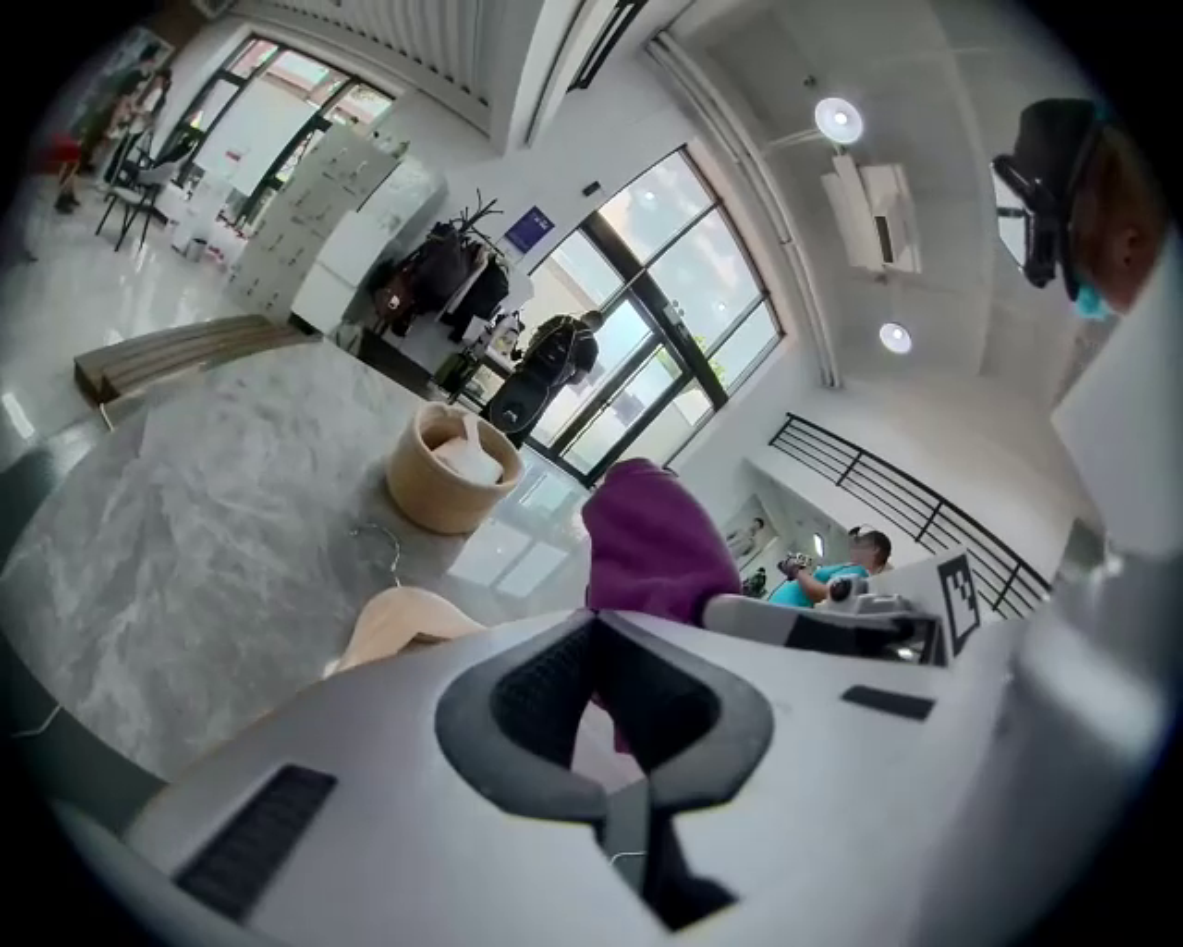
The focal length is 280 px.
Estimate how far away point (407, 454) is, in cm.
26.2
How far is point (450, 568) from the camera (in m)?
0.27
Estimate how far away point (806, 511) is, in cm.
423.6
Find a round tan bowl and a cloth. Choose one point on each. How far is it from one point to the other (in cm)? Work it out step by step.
Round tan bowl: at (429, 491), depth ≈ 27.1 cm
Cloth: at (658, 553), depth ≈ 14.4 cm
Gap in the image plane ≈ 20.6 cm
Depth gap = 27.1 - 14.4 = 12.7 cm
Straight-line distance = √(gap in the image plane² + depth gap²) = √(20.6² + 12.7²) = 24.2 cm
